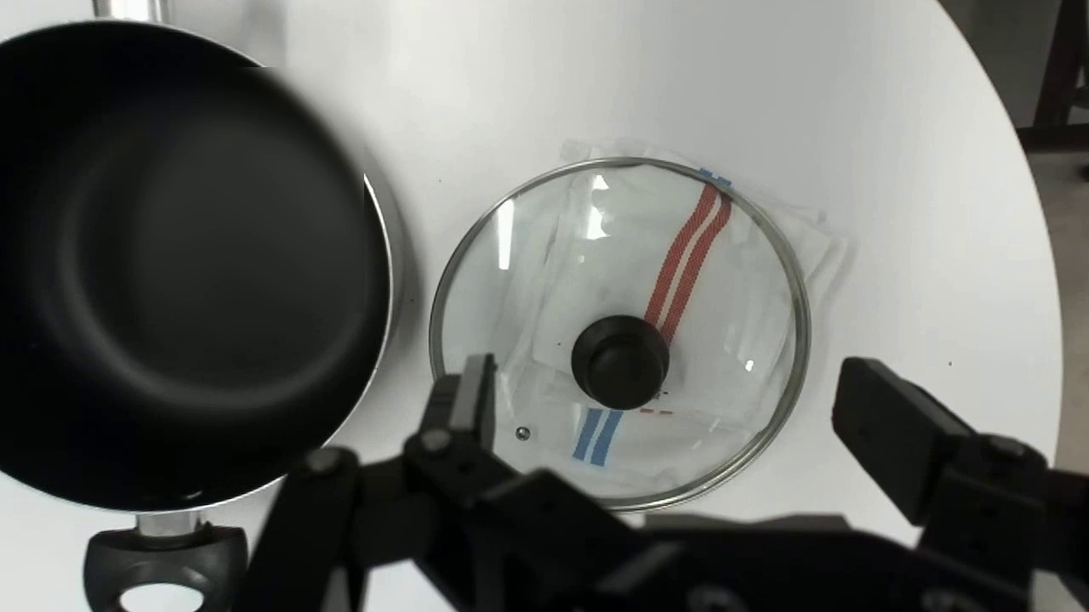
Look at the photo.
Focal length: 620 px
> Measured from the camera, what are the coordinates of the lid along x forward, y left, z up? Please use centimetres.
(40.9, -5.0, 1.7)
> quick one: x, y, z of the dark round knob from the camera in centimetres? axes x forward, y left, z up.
(38.4, -4.7, -2.7)
